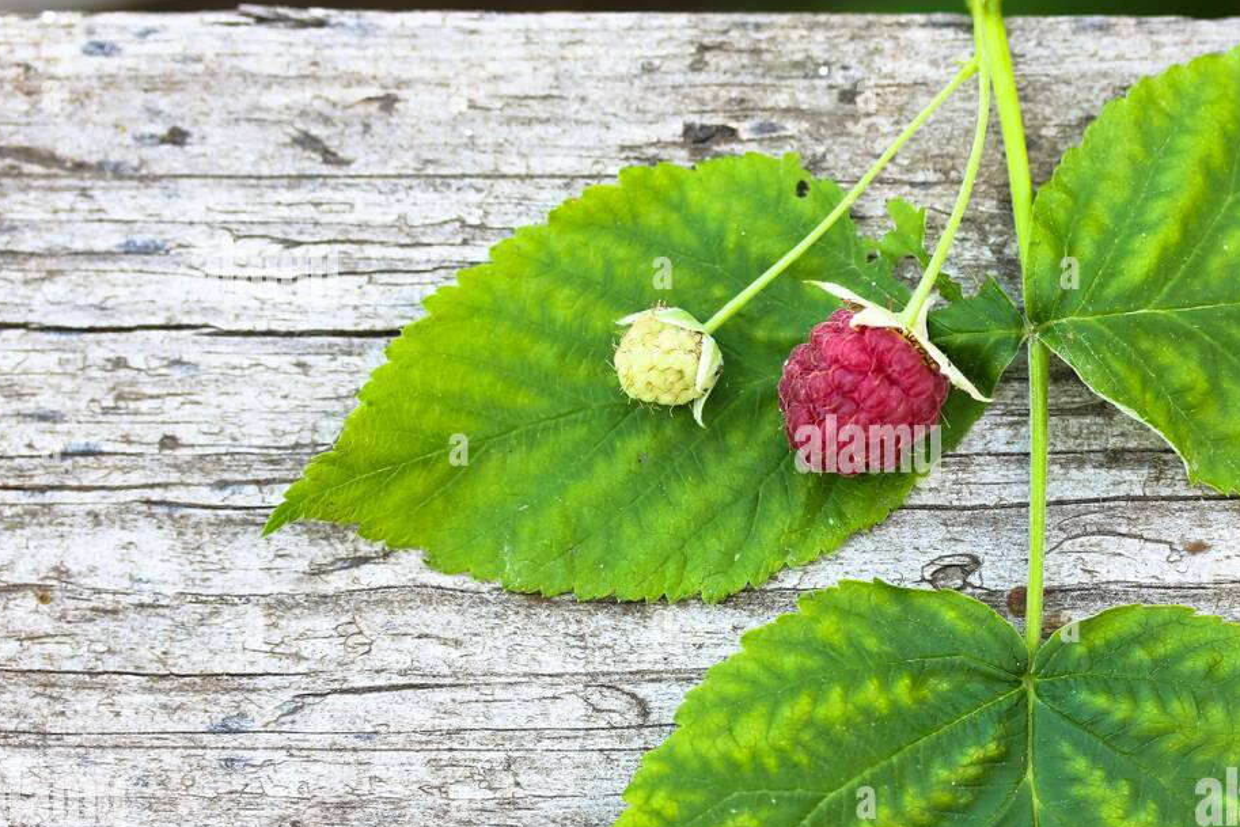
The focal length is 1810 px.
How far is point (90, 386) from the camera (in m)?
0.215
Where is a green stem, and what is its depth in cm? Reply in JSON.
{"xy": [1026, 230], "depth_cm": 19.9}
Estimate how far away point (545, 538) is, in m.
0.196
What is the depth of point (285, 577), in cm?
21.1
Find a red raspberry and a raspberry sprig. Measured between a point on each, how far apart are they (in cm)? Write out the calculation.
Red raspberry: pixel (860, 399), depth ≈ 18.1 cm
Raspberry sprig: pixel (690, 342), depth ≈ 18.9 cm
Gap in the image plane ≈ 1.9 cm
Depth gap = 18.9 - 18.1 = 0.8 cm
Distance = sqrt(gap in the image plane^2 + depth gap^2) = sqrt(1.9^2 + 0.8^2) = 2.1 cm
